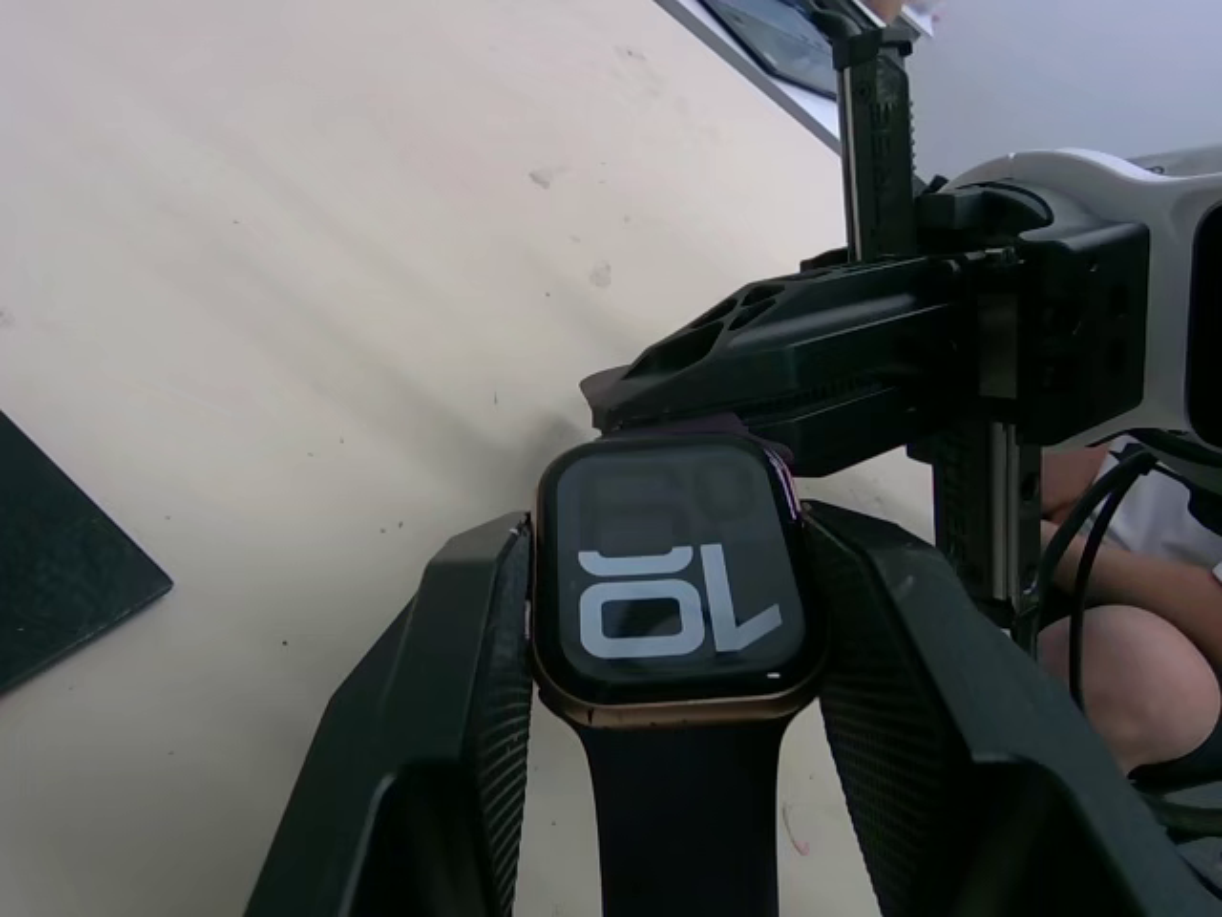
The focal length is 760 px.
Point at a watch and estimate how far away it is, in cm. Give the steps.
Location: (676, 621)
Endpoints: (535, 675), (816, 675)
Span in pixels = 816 - 535 = 281 px
Real span ≈ 3.1 cm
Depth = focal length × real span / span in pixels = 760 × 3.1 / 281 = 8.4 cm
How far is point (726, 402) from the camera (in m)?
0.115
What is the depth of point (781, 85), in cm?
63.4
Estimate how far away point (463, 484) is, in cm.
20.7
